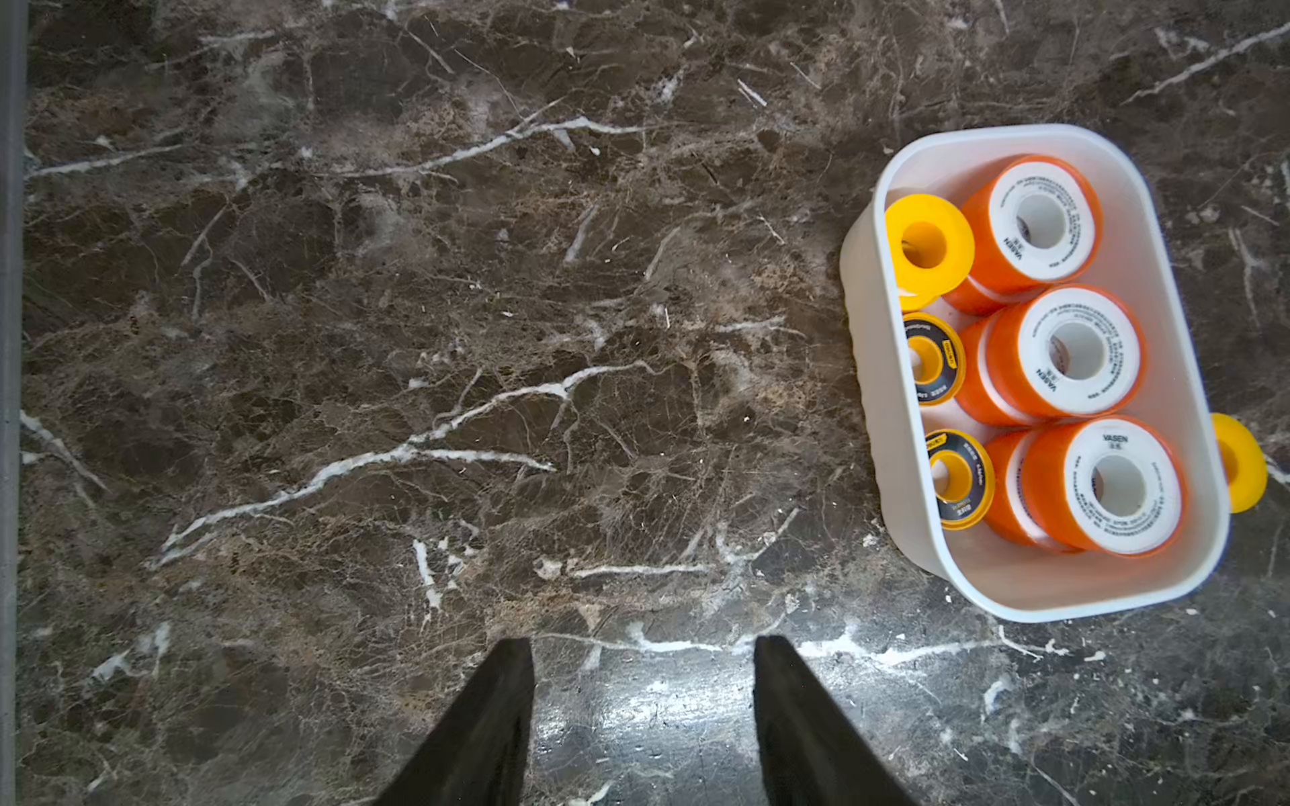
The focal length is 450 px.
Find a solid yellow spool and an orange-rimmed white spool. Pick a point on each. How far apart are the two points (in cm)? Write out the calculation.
Solid yellow spool: pixel (929, 230), depth: about 27.0 cm
Orange-rimmed white spool: pixel (1032, 213), depth: about 27.5 cm
Offset across the image: about 6.7 cm
Depth offset = 27.5 - 27.0 = 0.5 cm
Total distance = sqrt(offset across the image^2 + depth offset^2) = sqrt(6.7^2 + 0.5^2) = 6.7 cm
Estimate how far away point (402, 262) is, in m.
0.291
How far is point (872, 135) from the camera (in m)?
0.323
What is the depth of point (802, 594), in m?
0.281
